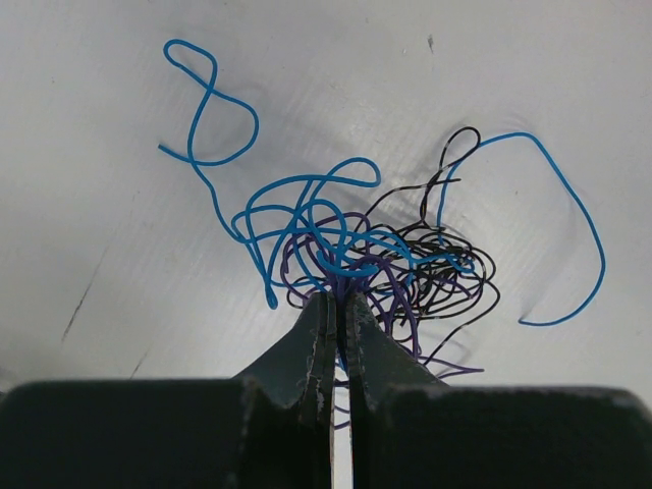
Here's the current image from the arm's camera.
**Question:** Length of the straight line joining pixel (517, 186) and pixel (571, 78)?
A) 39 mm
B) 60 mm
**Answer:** B

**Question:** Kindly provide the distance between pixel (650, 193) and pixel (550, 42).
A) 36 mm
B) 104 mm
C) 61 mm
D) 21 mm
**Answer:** B

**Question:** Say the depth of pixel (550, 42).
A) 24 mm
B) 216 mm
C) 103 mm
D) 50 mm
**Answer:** B

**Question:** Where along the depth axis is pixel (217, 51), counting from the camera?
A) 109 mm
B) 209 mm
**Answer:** B

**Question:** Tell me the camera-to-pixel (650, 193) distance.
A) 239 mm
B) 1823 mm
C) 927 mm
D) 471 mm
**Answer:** A

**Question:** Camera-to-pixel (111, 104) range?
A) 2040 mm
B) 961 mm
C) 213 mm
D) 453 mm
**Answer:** C

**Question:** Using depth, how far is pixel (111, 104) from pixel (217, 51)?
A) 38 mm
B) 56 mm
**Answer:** B

